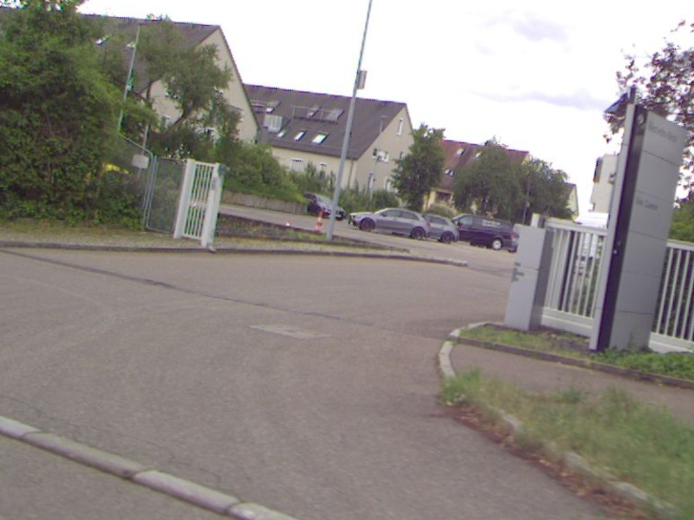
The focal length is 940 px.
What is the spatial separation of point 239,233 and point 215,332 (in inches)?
575

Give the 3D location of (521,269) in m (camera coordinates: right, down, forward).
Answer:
(2.67, 0.15, 14.12)

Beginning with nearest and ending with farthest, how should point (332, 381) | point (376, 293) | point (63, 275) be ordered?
point (332, 381) < point (63, 275) < point (376, 293)

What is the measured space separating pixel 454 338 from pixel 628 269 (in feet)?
7.87

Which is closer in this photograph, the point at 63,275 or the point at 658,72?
the point at 658,72

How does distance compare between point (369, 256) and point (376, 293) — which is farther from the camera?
point (369, 256)

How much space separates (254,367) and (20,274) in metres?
7.64

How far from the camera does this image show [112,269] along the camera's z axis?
1786 centimetres

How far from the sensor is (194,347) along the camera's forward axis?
32.1ft

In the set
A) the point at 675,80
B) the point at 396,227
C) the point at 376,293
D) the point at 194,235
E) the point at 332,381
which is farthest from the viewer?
the point at 396,227

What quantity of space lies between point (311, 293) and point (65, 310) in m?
6.18

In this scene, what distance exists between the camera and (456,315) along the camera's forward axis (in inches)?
648

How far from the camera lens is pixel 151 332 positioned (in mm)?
10551

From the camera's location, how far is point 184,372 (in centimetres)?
837

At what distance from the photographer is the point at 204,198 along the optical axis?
2285 centimetres

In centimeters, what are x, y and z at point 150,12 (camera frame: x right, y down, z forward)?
(-1073, -1326, 5446)

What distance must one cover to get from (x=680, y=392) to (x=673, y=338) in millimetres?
4430

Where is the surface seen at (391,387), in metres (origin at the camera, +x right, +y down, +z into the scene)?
(0.43, 1.12, 8.62)

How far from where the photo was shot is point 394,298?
58.9ft

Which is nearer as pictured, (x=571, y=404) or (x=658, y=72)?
(x=571, y=404)

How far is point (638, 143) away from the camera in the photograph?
11.5 m

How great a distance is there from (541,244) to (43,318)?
701 centimetres

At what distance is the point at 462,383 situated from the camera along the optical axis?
8177 mm
